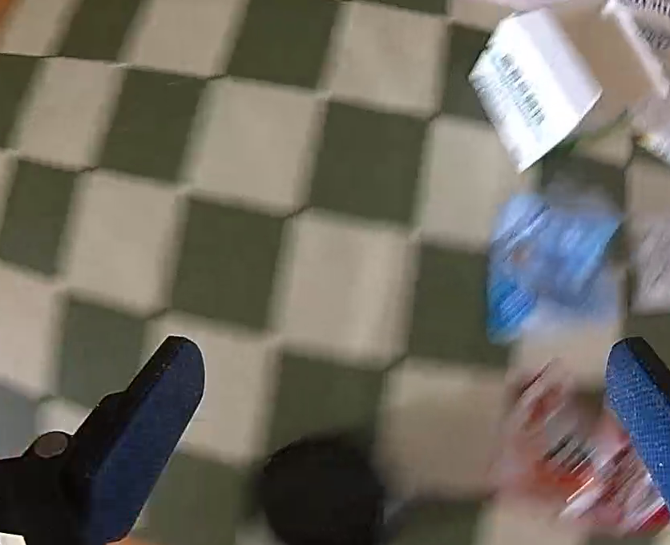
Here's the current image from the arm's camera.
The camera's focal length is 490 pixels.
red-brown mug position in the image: not in frame
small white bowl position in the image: no small white bowl in this image
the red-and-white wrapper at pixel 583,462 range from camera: 11 in
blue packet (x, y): 547,262
